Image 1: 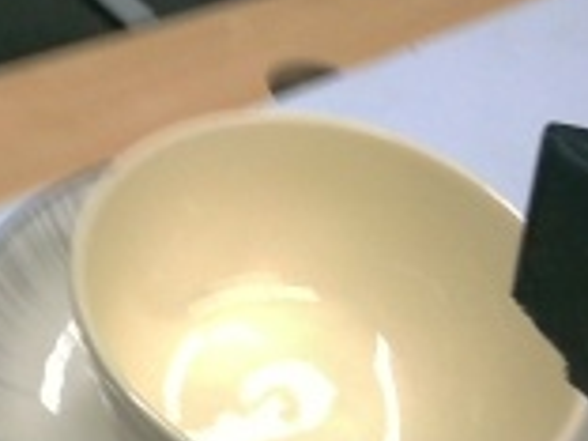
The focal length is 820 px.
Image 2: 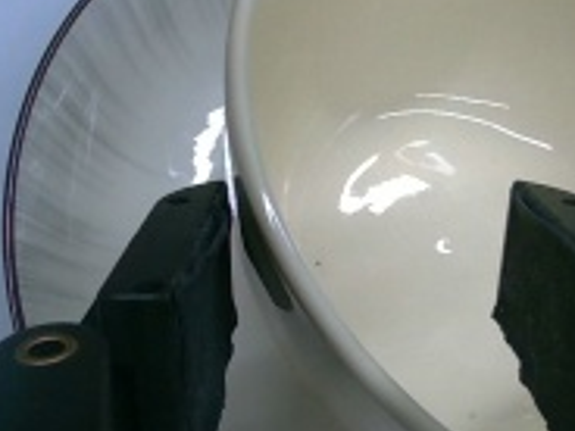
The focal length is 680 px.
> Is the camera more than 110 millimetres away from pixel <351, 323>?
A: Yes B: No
A
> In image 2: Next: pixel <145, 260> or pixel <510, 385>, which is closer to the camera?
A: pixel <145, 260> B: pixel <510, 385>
A
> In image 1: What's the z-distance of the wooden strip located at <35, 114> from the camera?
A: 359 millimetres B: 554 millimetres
A
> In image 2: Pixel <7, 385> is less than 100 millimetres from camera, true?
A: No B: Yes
B
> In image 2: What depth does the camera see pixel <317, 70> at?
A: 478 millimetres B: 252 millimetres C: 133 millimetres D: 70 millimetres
C
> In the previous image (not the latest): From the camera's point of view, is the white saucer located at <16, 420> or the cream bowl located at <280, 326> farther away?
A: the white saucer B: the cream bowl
B
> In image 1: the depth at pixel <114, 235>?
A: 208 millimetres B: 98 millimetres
A
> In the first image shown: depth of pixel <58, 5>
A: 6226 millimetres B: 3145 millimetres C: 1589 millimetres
C
